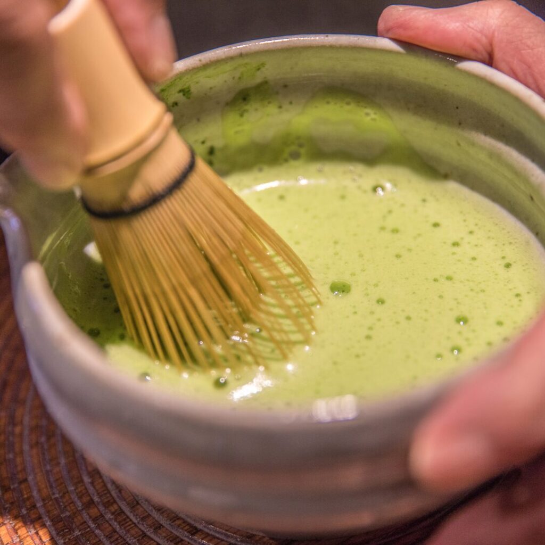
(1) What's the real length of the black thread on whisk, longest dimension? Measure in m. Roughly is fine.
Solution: 0.03 m.
